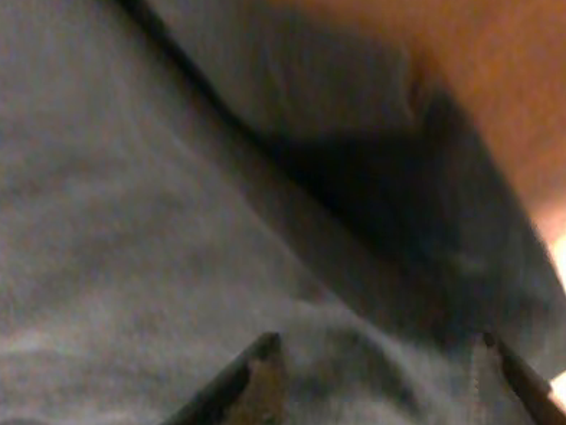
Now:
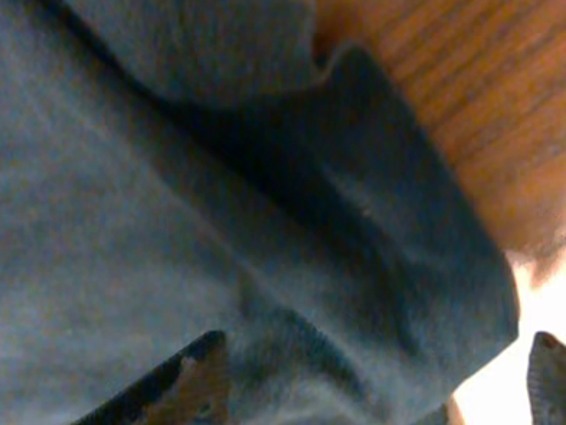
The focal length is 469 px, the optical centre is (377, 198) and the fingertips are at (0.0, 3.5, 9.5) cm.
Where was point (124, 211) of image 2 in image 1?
[201, 228]
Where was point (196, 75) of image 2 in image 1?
[289, 110]
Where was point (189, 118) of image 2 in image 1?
[275, 147]
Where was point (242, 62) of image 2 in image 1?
[336, 101]
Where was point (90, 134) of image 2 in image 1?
[181, 155]
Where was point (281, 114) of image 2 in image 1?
[365, 146]
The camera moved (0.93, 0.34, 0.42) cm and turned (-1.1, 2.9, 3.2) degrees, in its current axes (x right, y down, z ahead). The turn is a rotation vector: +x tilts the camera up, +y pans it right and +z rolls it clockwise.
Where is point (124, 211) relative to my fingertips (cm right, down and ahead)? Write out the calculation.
Match in image 1: (201, 228)
Lens distortion: small
With the camera's turn undone = (201, 228) rotated by (1.1, -2.9, -3.2) degrees = (175, 230)
Shift in x = 175 - 124 = 51 px
Pixels from centre = 175 - 377 = -202 px
Depth = (focal length * move right - pixels from centre * move ahead) / shift = (469 * 0.93 - (-202) * 0.42) / 51 = (436.17 - (-84.84)) / 51 = 521.01 / 51 = 10.2 cm
Right of the camera = (x - centre x) * depth / focal length = (124 - 377) * 10.2 / 469 = -5.5 cm
Down from the camera = (y - centre y) * depth / focal length = (211 - 198) * 10.2 / 469 = 0.3 cm
From the fingertips = (right, down, depth) - fingertips = (-5.5, 0.3, 10.2) - (0.0, 3.5, 9.5) = (-5.5, -3.2, 0.7) cm
Would closing now pinch that exact spot? no
